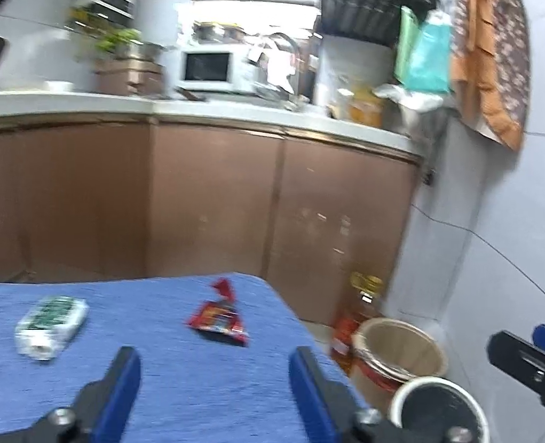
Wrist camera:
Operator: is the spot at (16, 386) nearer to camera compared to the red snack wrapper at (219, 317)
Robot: Yes.
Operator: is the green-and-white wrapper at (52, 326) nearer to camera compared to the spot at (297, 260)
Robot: Yes.
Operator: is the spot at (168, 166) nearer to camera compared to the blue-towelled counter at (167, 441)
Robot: No.
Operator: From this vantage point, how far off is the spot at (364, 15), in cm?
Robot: 107.7 cm.
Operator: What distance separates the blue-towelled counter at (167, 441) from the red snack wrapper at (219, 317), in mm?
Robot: 189 mm.
